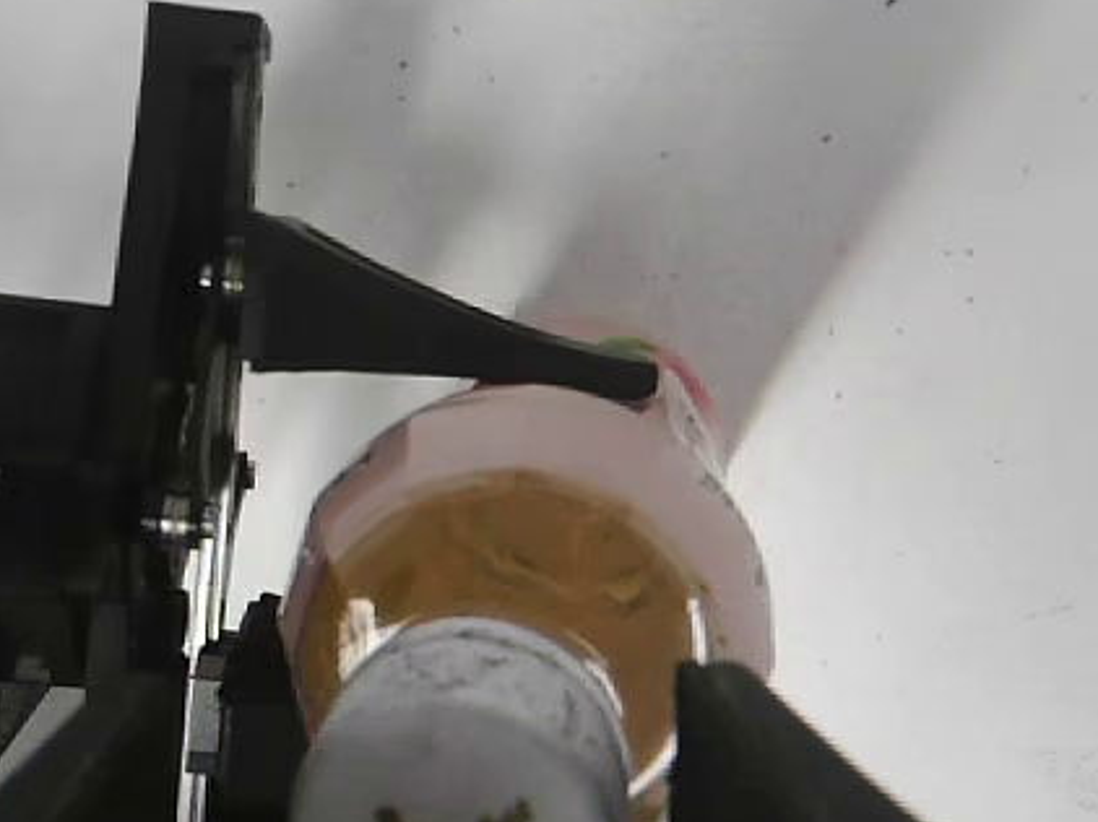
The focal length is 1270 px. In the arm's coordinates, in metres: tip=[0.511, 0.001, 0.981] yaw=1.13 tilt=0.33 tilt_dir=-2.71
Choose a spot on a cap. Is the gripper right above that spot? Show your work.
Cap: at (459, 818)
Where the gripper would land: (426, 763)
Offset right in the image ≈ 0.005 m
Offset up in the image ≈ 0.003 m
Image right, in the arm's axes = (cos(yaw), sin(yaw)) = (cos(1.13), sin(1.13)) = (0.427, 0.904)
Image up, in the arm's axes = (-sin(yaw), cos(yaw)) = (-0.904, 0.427)
Move = offset right × image right + offset up × image up = 0.005 × (0.427, 0.904) + 0.003 × (-0.904, 0.427) = (-0.001, 0.006) m
Goal = tip + move = (0.511, 0.001) + (-0.001, 0.006) = (0.510, 0.007) m
Length of the move = √((-0.001)² + 0.006²) = 0.006 m
Lined up (within 0.02 m)? 0.006 < 0.02, so yes
